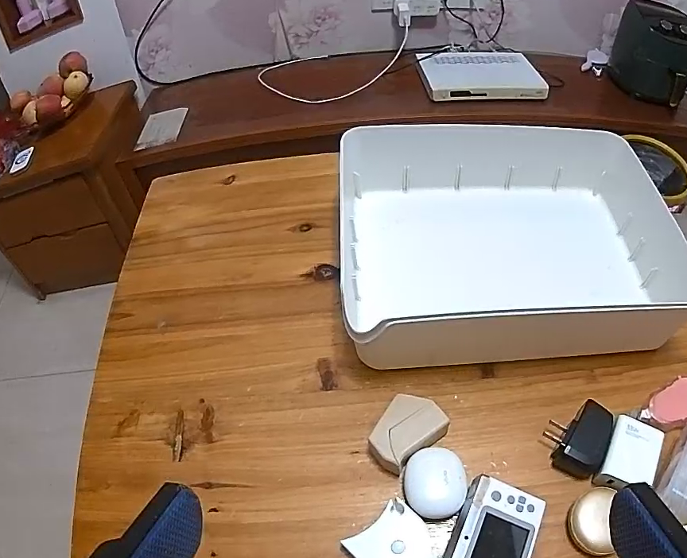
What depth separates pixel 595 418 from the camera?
0.329 m

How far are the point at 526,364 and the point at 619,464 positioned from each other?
0.119 metres

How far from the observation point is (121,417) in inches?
15.42

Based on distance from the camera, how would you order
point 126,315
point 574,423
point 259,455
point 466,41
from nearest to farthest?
point 574,423, point 259,455, point 126,315, point 466,41

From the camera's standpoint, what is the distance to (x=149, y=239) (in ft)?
1.734

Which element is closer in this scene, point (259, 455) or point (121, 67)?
point (259, 455)

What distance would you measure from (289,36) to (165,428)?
4.178 feet

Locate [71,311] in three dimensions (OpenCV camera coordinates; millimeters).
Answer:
(-841, 72, 1337)

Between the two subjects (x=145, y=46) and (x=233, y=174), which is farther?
(x=145, y=46)

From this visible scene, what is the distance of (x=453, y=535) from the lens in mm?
292

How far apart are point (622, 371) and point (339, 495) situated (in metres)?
0.267

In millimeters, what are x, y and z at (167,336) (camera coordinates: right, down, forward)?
(-168, 50, 441)

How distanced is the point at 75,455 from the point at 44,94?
3.072ft

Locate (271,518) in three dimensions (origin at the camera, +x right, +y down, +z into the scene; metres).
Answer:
(-0.057, 0.174, 0.328)

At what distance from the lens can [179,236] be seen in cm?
52.5

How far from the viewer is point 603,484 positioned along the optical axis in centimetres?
30.8

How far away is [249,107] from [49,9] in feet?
2.391

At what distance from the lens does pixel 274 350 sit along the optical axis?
42.1 cm

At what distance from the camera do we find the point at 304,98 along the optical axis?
1236mm

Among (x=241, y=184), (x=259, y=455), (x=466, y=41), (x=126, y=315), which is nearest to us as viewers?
(x=259, y=455)

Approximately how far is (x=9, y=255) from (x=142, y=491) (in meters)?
1.232

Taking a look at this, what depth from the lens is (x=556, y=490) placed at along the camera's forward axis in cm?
31.8

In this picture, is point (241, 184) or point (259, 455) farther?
point (241, 184)
